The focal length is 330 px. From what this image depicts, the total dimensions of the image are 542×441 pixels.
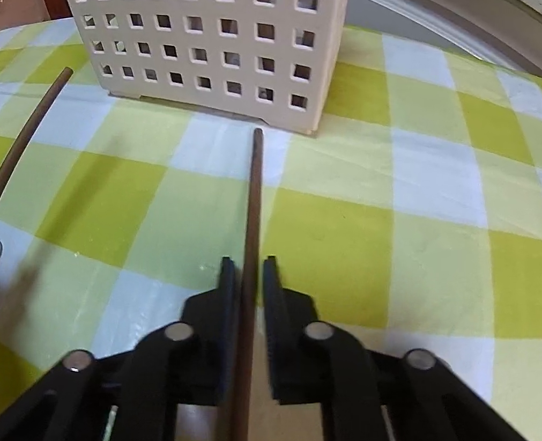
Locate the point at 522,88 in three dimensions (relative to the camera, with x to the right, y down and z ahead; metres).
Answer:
(0.227, -0.109, 0.213)

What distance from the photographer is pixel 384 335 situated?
0.400 feet

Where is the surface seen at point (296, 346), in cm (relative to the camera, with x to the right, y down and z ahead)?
(0.7, 3.3, 8.1)

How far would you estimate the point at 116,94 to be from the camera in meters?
0.18

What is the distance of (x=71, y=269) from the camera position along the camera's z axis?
13.0 centimetres

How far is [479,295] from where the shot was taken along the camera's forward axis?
0.423 feet

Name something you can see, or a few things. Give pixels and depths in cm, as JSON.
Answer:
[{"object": "cream perforated utensil basket", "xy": [196, 12], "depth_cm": 12.0}]

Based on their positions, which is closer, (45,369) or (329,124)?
(45,369)

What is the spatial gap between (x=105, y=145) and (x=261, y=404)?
15.2cm

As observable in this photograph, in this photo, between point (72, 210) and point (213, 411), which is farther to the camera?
point (72, 210)

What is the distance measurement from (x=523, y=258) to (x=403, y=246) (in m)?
0.07

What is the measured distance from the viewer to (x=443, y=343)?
11.9 cm

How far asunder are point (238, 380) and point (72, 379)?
0.06 metres

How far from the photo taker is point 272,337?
0.08m

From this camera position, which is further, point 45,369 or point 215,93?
point 215,93

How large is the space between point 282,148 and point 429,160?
0.270 ft

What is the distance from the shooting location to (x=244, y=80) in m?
0.15

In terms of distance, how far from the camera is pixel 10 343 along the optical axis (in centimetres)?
10.8
